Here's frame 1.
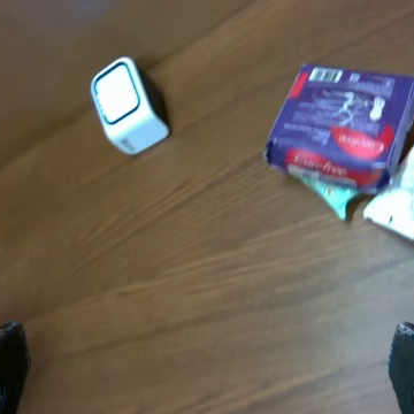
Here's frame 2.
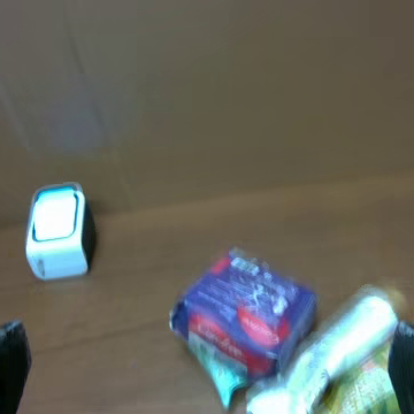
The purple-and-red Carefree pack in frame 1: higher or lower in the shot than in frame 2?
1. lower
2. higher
2. higher
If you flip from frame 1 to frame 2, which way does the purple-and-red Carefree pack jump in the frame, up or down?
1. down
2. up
1. down
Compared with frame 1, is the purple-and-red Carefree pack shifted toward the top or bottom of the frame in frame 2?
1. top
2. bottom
2. bottom
